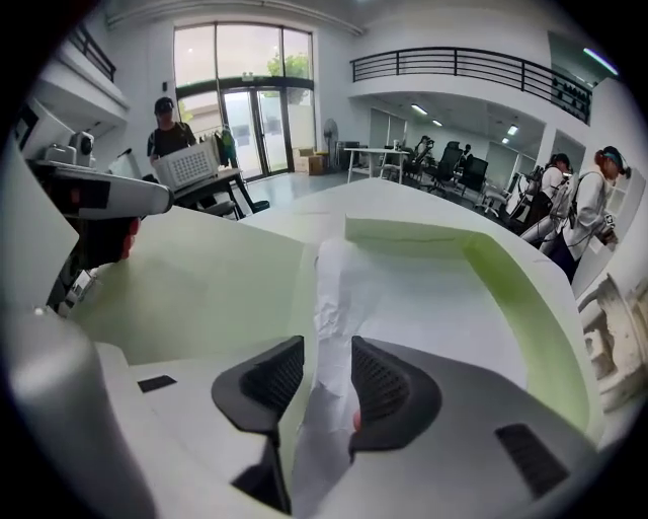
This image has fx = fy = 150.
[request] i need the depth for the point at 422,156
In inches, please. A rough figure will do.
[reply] 125
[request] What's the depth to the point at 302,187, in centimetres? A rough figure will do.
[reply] 356
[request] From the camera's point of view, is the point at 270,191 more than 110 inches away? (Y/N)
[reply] Y
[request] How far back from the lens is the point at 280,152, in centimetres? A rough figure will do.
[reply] 431
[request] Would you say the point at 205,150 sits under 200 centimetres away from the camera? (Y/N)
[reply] Y
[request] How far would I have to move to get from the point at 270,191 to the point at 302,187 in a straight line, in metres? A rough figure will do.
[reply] 0.78
